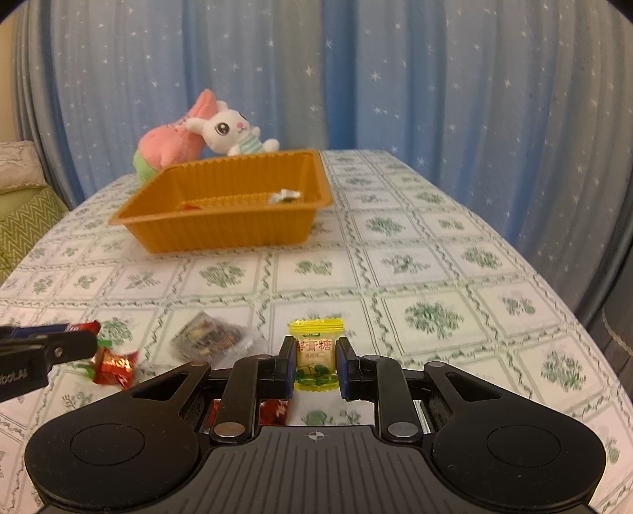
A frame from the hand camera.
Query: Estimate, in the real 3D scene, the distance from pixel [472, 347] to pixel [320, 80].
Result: Just about 71.2 centimeters.
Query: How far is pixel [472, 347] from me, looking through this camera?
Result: Roughly 21.5 centimeters.
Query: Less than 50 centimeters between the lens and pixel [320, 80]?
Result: No
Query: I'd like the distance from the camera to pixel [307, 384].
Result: 13.2 centimeters or so.
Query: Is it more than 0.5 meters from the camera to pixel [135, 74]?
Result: Yes
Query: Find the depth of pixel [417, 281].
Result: I'd say 28.9 centimeters.
